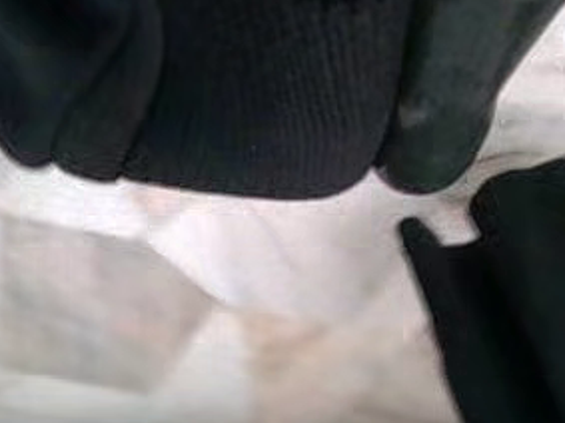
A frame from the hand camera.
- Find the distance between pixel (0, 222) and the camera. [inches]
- approx. 37.1 in
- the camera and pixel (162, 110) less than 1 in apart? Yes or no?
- no
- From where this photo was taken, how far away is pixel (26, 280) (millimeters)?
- approx. 992 mm
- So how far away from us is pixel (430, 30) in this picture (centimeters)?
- approx. 6.8 cm
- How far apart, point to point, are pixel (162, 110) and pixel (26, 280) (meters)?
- approx. 0.964 m
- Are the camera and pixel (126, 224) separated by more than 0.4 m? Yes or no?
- yes
